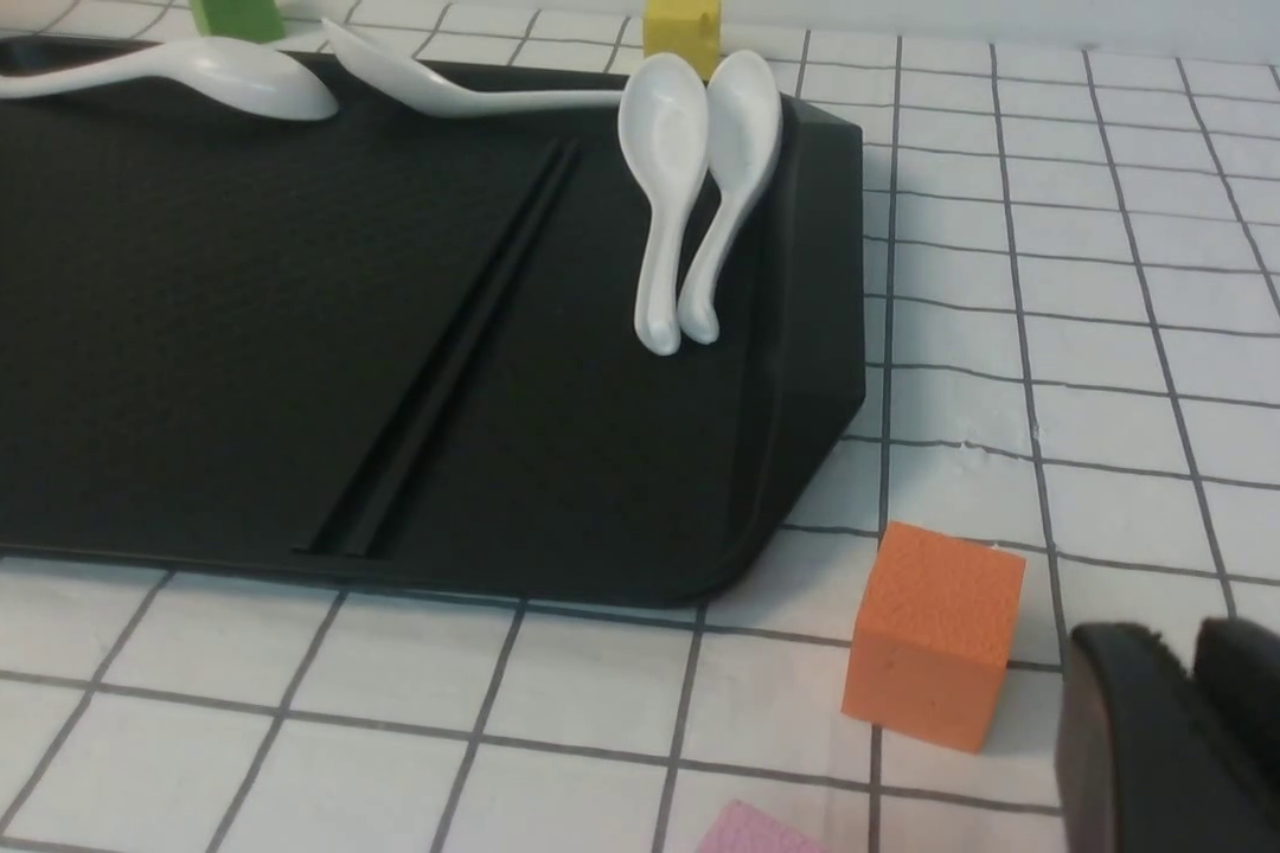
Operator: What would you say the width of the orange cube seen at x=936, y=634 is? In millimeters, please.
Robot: It's about 34 mm across.
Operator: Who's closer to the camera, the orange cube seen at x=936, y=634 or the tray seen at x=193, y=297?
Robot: The orange cube is closer.
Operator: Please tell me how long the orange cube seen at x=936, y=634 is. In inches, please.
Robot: Maybe 1.9 in.
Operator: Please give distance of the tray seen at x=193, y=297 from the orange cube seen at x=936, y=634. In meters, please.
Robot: 0.286 m or so.
